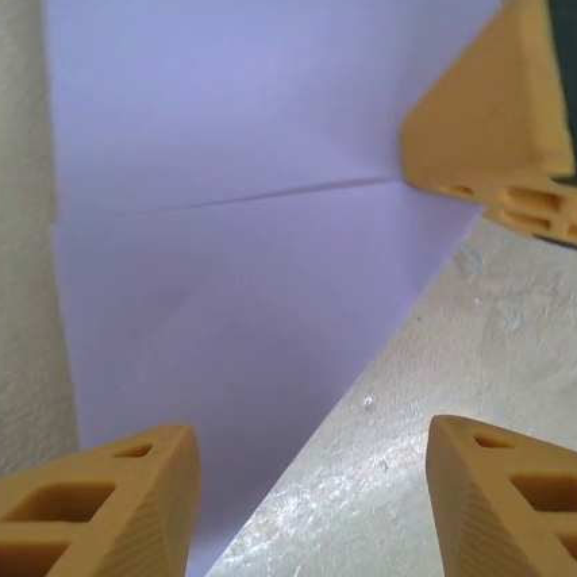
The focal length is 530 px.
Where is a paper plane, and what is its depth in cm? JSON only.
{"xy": [242, 131], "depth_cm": 12.0}
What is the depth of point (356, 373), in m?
0.12
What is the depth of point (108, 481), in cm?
7.1
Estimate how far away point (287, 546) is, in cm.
12.9
